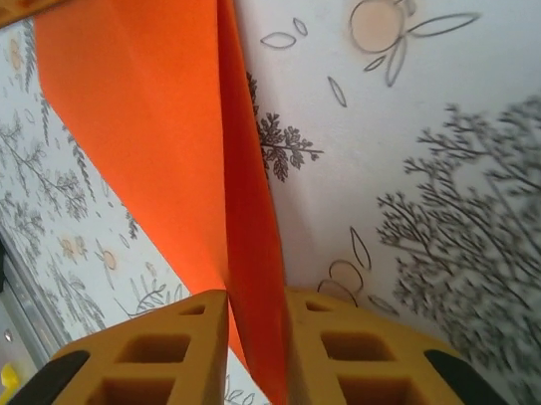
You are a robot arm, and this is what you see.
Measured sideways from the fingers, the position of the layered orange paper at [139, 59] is 3.3 cm left.
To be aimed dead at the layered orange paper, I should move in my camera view up.
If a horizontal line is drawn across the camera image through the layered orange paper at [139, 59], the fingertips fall below it.
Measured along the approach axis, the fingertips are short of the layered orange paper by 4.5 cm.
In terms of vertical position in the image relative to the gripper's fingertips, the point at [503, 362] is further down.
